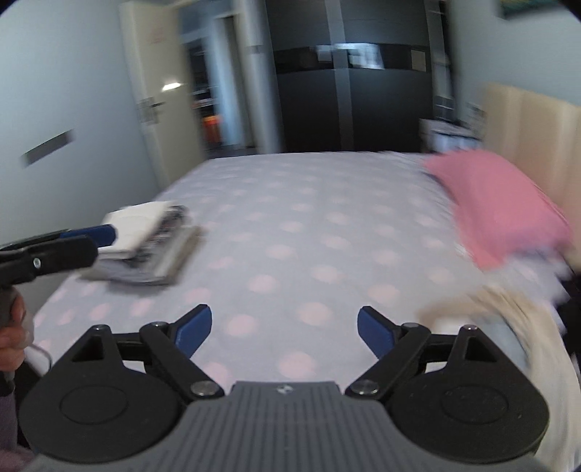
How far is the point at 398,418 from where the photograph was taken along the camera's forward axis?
4.4cm

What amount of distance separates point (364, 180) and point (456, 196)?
0.468 meters

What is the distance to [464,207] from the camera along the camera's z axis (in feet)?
2.769

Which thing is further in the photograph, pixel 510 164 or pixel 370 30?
pixel 370 30

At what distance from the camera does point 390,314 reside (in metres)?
0.611

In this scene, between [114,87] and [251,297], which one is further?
[114,87]

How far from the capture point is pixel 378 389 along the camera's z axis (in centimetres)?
5.5

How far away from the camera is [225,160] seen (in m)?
1.860

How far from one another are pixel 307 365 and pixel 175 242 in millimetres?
596

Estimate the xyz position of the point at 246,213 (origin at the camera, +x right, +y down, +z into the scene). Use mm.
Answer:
(-165, -133, 1132)

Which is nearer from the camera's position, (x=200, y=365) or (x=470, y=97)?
(x=200, y=365)

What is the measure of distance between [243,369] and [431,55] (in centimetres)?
274.8

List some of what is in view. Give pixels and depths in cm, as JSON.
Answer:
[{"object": "bed", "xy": [309, 225], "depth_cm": 98.8}, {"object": "pink pillow", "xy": [498, 207], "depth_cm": 71.5}]

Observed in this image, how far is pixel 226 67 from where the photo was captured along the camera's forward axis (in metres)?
3.330

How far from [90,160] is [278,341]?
6.539 feet

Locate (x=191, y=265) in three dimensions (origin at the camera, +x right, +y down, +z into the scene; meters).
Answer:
(-0.317, 0.068, 0.875)

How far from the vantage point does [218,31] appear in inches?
115.68

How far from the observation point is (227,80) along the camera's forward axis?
11.268ft
